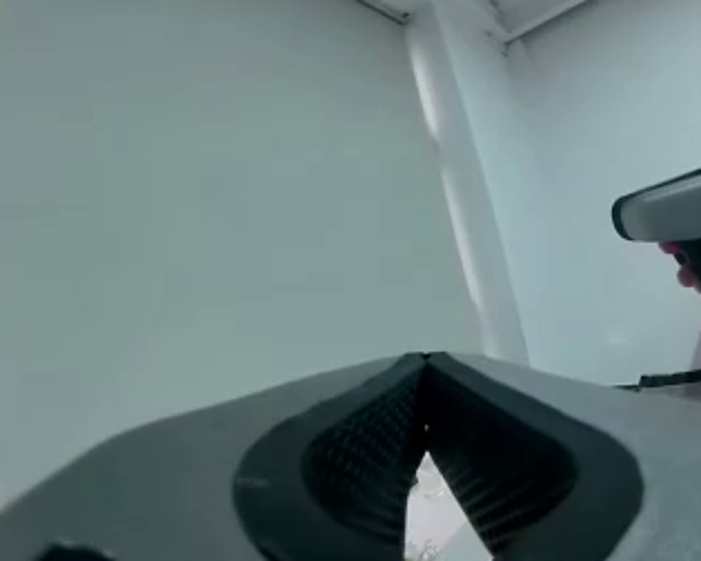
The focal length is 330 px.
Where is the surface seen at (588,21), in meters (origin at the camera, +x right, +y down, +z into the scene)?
(1.749, -1.879, 1.589)

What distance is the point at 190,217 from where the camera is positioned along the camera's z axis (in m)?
0.970

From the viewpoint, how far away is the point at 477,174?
1553mm

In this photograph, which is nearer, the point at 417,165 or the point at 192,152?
the point at 192,152

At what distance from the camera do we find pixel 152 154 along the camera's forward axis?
904mm

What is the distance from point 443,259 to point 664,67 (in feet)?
6.822

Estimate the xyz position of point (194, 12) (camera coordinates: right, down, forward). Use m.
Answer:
(-0.627, -0.922, 0.953)

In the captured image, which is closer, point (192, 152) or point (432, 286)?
point (192, 152)

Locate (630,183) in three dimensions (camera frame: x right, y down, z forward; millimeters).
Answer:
(1897, -568, 1721)

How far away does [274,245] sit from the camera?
1122mm

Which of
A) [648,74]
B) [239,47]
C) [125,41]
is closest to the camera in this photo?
[125,41]

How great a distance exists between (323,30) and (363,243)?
103.4 cm

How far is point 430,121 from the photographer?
5.534 ft

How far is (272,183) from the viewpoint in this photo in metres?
1.131

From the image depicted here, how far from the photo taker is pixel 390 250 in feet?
4.613

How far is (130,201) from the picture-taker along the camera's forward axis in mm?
870

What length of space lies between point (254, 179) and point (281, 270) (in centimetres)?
31.5

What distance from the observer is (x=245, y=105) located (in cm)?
107.9

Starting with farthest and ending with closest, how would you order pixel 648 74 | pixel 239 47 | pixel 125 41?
pixel 648 74
pixel 239 47
pixel 125 41

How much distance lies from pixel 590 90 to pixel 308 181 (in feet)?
7.135

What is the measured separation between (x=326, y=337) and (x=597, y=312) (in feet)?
6.576

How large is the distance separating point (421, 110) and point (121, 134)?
1.478m

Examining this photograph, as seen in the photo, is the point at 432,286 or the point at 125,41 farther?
the point at 432,286
